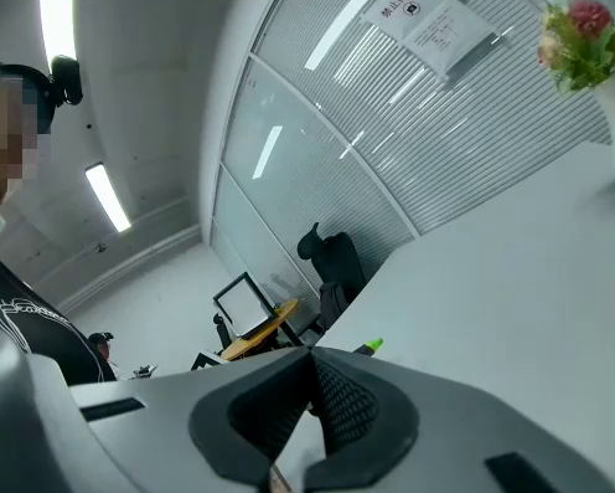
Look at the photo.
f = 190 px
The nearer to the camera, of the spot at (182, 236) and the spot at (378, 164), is the spot at (378, 164).
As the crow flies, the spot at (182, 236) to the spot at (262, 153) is 9.4 feet.
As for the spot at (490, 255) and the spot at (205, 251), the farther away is the spot at (205, 251).
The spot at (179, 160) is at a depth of 9.5 feet.
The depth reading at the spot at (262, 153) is 4.8 feet.
